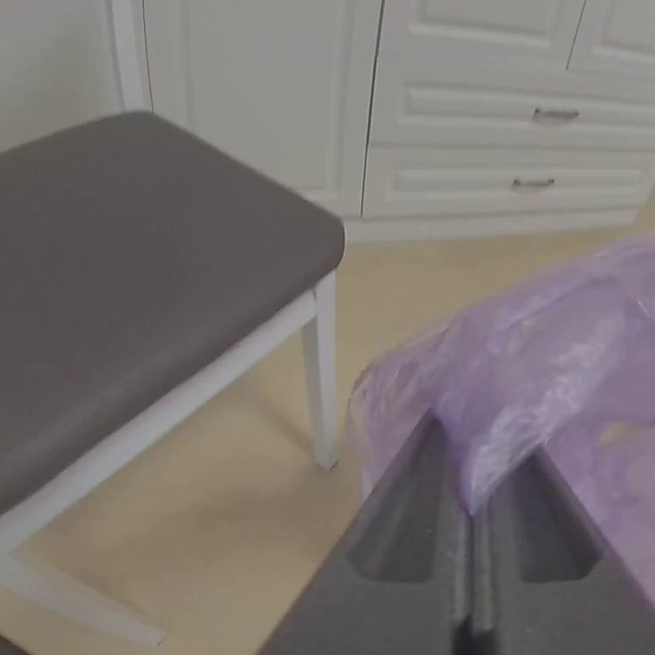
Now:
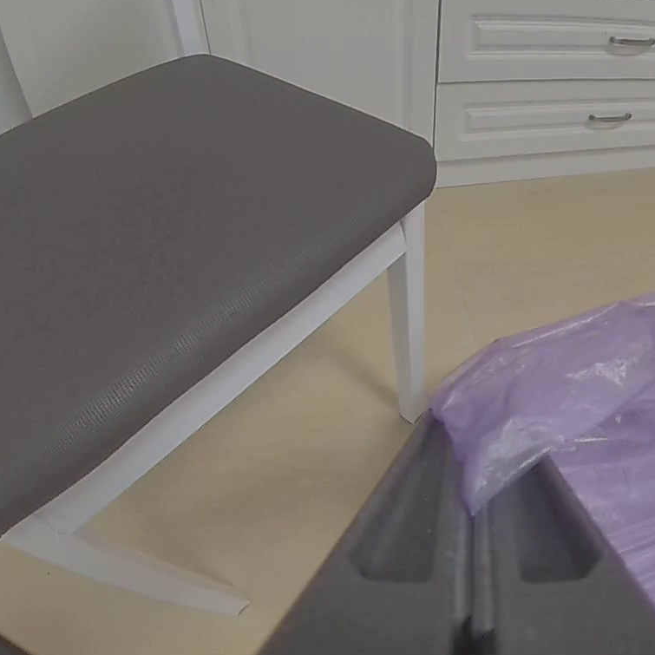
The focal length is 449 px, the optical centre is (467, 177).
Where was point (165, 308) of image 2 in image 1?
[100, 359]
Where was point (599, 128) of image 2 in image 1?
[523, 192]
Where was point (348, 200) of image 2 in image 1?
[262, 272]
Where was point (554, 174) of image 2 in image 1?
[479, 234]
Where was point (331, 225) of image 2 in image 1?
[245, 294]
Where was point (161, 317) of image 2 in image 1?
[97, 367]
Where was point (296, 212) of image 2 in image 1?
[216, 280]
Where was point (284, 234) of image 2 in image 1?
[204, 300]
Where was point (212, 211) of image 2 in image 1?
[144, 274]
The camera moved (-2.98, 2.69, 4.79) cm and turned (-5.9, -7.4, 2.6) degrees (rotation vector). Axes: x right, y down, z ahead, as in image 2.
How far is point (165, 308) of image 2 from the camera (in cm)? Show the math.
Match in image 1: (100, 359)
Lens distortion: too large to triangulate
Depth by eye ≈ 19.5 cm
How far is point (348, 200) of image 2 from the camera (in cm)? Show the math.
Match in image 1: (262, 272)
Lens distortion: too large to triangulate
Depth by eye ≈ 27.9 cm
